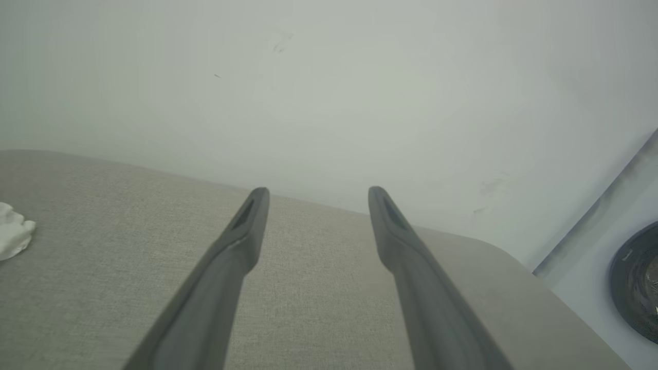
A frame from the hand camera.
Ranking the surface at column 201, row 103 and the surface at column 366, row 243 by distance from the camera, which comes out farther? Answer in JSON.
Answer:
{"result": "surface at column 201, row 103"}
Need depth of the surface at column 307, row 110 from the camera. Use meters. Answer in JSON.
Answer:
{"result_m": 0.587}
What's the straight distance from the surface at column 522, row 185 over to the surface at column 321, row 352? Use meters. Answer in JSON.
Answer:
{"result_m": 0.895}
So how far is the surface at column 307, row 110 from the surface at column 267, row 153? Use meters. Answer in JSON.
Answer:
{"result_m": 0.143}
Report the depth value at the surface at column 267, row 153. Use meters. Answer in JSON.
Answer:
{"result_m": 0.613}
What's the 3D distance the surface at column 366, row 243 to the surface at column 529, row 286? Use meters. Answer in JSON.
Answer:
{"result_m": 0.406}
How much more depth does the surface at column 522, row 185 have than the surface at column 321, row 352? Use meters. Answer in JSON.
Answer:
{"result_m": 0.584}
